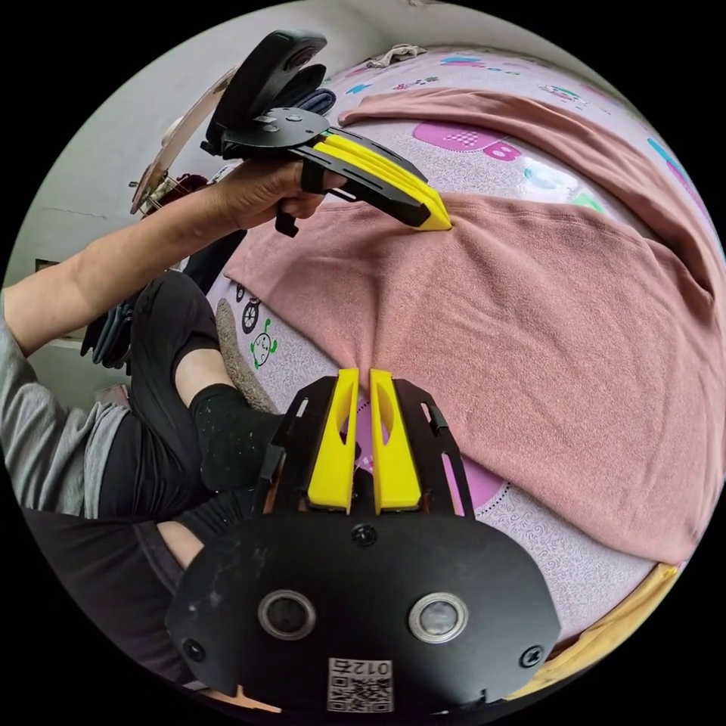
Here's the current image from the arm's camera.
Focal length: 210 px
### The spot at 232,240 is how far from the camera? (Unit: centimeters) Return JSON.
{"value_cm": 76}

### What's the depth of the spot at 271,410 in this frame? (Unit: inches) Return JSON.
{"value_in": 17}

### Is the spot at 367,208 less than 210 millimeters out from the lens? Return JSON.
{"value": false}

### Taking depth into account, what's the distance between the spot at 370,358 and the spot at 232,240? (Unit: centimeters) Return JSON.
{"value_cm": 93}

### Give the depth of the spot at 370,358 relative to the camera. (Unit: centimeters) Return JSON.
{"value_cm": 35}

